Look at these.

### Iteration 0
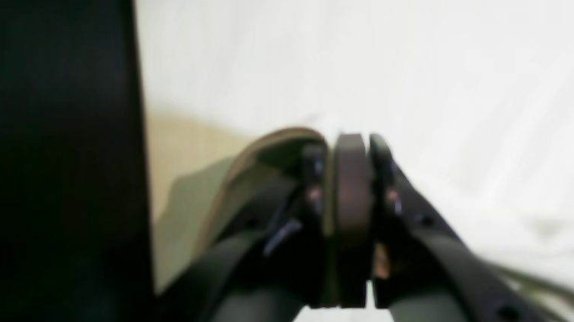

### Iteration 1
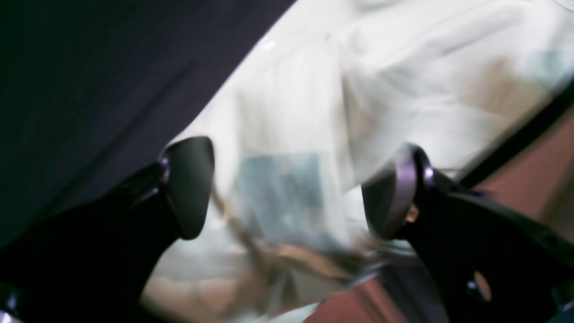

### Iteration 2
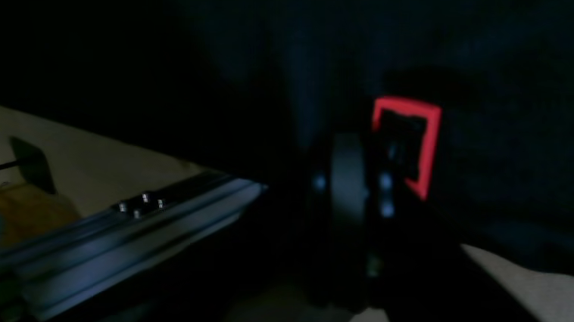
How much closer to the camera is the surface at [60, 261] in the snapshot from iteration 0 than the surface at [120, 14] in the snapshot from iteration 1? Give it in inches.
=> 1.5 in.
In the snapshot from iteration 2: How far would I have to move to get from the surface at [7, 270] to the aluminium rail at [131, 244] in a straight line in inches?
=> 3.9 in.
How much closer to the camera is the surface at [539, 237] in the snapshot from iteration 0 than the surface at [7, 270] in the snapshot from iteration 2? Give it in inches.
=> 7.8 in.
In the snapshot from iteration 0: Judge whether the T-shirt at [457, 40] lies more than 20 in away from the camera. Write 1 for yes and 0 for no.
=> 0
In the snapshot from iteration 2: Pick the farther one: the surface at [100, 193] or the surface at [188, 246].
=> The surface at [100, 193].
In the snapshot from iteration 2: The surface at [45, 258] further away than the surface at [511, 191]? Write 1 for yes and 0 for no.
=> 1
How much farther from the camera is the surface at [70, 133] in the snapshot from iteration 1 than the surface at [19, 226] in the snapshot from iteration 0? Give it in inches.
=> 2.4 in.
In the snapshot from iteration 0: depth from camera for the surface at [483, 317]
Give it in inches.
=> 2.3 in.
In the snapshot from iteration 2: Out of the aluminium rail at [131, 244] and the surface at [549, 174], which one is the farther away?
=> The aluminium rail at [131, 244].
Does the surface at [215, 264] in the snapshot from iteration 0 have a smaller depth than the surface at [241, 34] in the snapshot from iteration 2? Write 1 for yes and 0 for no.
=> 1
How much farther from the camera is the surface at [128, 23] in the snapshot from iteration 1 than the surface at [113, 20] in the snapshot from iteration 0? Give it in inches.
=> 1.3 in.
